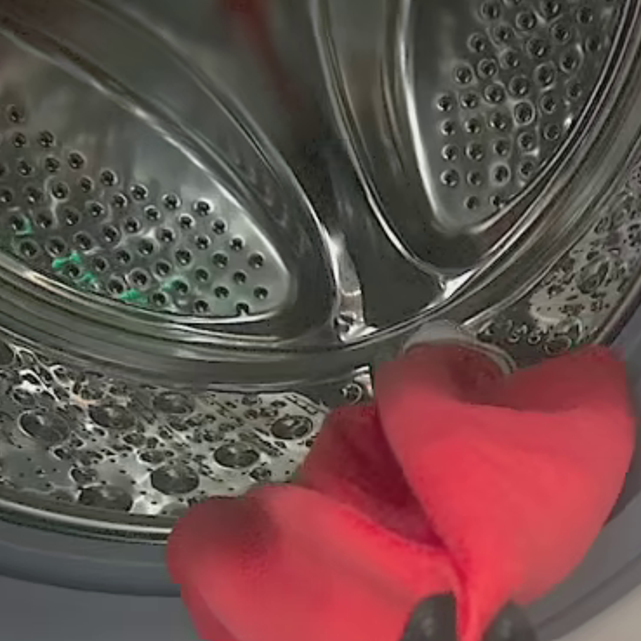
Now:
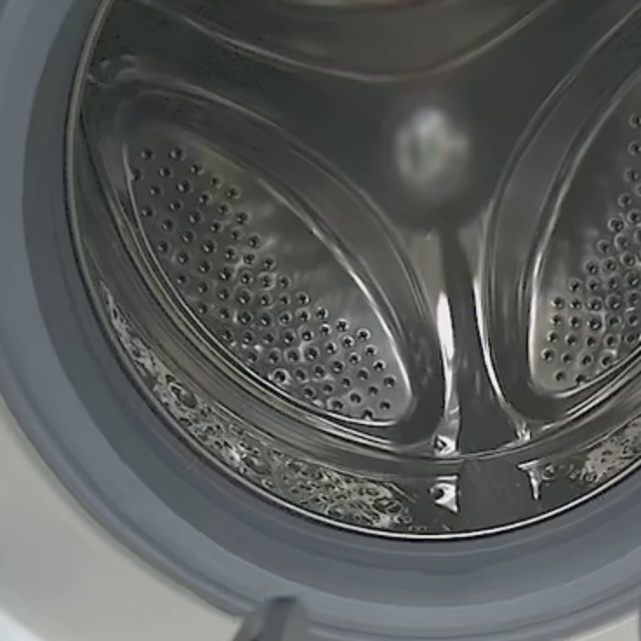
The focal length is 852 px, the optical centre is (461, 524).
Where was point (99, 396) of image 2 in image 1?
out of view
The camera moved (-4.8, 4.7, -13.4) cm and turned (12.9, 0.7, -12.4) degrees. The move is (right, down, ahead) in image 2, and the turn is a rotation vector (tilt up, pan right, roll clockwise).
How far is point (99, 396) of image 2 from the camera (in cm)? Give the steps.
Match in image 1: out of view, so can't triangulate
Depth ~ 32.8 cm
